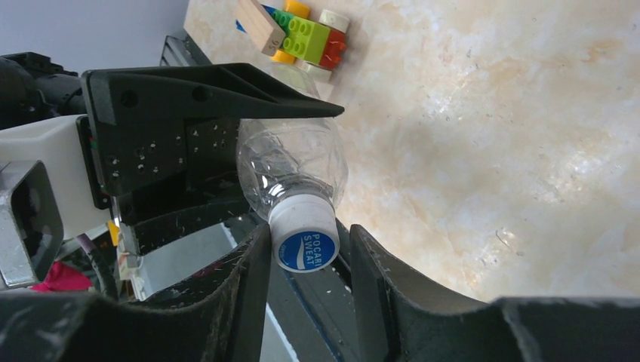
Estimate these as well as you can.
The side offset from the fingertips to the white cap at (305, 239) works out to 2 mm left.
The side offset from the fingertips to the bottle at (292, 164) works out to 10 mm left.
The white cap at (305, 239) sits 136 mm from the camera.
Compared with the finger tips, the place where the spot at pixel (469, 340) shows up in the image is lower.
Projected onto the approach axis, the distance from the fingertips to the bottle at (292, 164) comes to 33 mm.
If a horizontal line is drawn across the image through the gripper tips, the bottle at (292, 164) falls above it.
